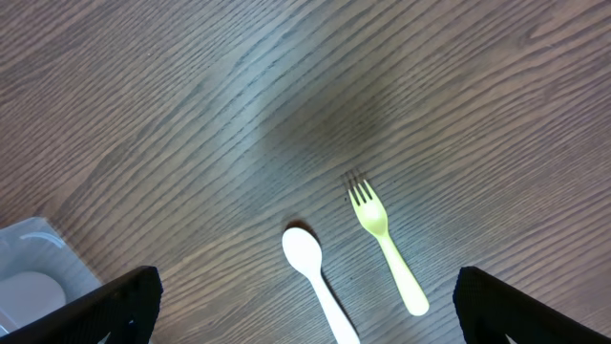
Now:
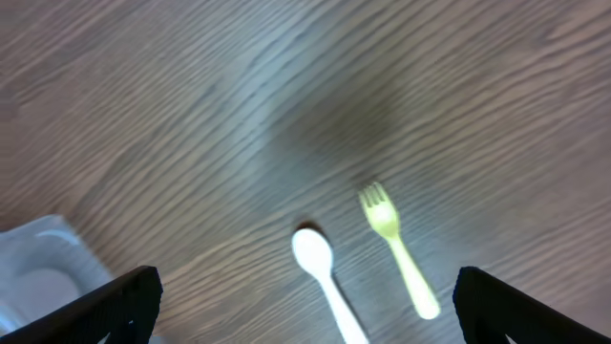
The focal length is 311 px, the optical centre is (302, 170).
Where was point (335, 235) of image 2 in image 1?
[325, 233]
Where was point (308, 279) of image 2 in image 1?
[299, 278]
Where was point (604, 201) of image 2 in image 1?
[586, 196]
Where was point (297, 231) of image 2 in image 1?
[286, 230]
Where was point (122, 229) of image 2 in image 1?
[109, 230]
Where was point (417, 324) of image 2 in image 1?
[407, 320]
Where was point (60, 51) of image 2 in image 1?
[43, 48]
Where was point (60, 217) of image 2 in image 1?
[44, 219]
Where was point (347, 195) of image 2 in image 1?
[336, 193]
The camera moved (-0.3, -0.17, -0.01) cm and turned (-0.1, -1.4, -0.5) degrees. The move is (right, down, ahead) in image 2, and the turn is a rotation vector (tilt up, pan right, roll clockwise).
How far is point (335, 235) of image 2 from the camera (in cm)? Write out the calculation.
Same point in image 1: (325, 233)
Lens distortion: small
Corrected for the turn = (325, 233) rotated by (0.1, 1.4, 0.5) degrees = (332, 233)
Disparity in x = 332 − 335 = -3 px, too small to triangulate
Depth by eye ≈ 29.4 cm
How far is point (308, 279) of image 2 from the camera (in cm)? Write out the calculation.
Same point in image 1: (299, 278)
Lens distortion: small
Corrected for the turn = (299, 278) rotated by (0.1, 1.4, 0.5) degrees = (306, 277)
Disparity in x = 306 − 308 = -2 px, too small to triangulate
Depth by eye ≈ 30.7 cm
